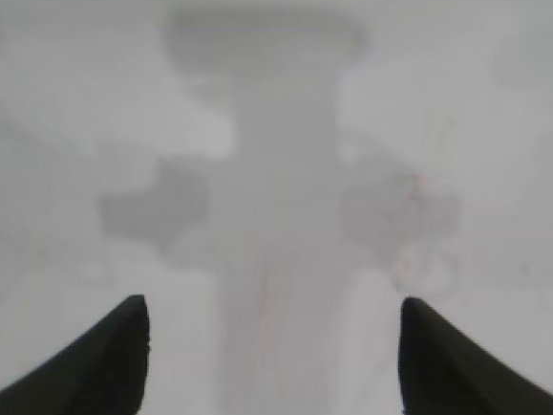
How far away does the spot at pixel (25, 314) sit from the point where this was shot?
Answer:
~23.2 centimeters
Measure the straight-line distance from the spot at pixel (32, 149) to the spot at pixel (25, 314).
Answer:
~7.8 centimeters
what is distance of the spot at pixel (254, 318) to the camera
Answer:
~24.3 centimeters
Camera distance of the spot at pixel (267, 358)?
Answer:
~26.2 centimeters
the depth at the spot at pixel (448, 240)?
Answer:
~25.4 centimeters
